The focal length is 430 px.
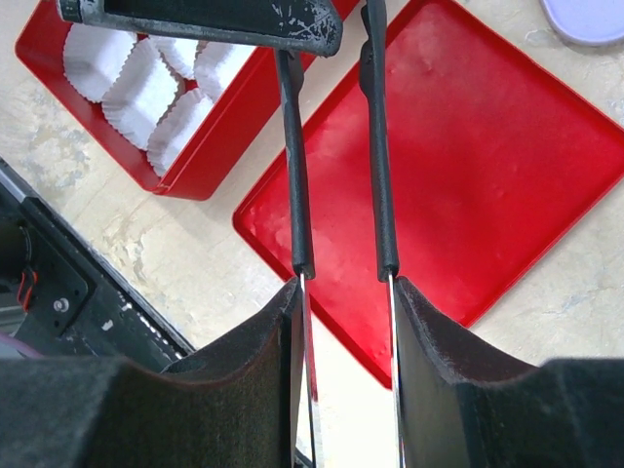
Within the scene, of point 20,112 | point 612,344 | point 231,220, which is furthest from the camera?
point 20,112

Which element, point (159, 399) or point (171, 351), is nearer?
point (159, 399)

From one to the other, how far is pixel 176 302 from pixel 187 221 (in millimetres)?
75

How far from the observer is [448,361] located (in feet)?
0.243

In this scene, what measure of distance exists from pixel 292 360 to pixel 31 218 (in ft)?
1.503

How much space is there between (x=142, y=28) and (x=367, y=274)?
9.63 inches

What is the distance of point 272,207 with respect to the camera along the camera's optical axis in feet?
1.193

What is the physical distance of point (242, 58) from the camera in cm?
36.4

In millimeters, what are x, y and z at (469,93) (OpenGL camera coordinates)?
(117, 105, -306)

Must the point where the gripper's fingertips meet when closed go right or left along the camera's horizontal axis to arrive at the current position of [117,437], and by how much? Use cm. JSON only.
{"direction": "left", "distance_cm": 2.9}

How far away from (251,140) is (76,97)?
169mm

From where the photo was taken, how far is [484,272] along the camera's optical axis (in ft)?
0.985

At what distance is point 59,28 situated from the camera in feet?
1.320

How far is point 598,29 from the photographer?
27.3cm

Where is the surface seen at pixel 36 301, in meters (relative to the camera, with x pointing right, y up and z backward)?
(-0.274, -0.068, -0.449)

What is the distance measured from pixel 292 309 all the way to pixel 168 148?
322 mm

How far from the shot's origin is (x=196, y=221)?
39.4cm

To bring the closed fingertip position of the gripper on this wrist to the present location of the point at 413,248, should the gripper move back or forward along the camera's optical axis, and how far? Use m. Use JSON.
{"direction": "forward", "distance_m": 0.171}

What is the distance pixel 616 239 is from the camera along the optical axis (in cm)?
26.9

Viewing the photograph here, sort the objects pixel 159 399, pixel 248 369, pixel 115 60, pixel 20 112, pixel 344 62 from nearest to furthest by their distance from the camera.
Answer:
pixel 159 399
pixel 248 369
pixel 344 62
pixel 115 60
pixel 20 112

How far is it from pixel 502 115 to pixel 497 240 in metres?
0.091

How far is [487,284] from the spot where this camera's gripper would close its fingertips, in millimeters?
191

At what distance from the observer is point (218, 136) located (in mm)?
335

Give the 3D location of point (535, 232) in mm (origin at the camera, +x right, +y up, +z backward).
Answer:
(160, 1, -287)

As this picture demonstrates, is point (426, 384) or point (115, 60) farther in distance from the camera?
point (115, 60)

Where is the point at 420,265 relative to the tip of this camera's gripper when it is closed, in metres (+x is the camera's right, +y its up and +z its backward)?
(0.070, -0.007, -0.169)

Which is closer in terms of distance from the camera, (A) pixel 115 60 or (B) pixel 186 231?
(B) pixel 186 231
